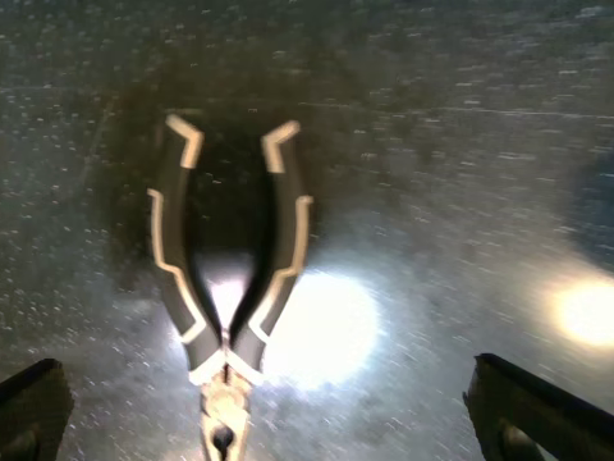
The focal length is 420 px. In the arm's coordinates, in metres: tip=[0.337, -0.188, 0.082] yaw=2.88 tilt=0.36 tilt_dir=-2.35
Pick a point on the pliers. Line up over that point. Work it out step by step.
Pliers: at (223, 354)
Spot straight below the gripper: (240, 301)
Error right in the image ≈ -0.007 m
Error up in the image ≈ -0.017 m
Image right, in the arm's axes = (cos(yaw), sin(yaw)) = (cos(2.88), sin(2.88)) = (-0.966, 0.259)
Image up, in the arm's axes = (-sin(yaw), cos(yaw)) = (-0.259, -0.966)
Move = error right * image right + error up * image up = -0.007 * (-0.966, 0.259) + (-0.017) * (-0.259, -0.966) = (0.011, 0.015) m
Goal = tip + move = (0.337, -0.188) + (0.011, 0.015) = (0.348, -0.173) m
Distance to move = sqrt(0.011^2 + 0.015^2) = 0.019 m
Lined up before moving (within 0.02 m)? 0.019 < 0.02, so yes
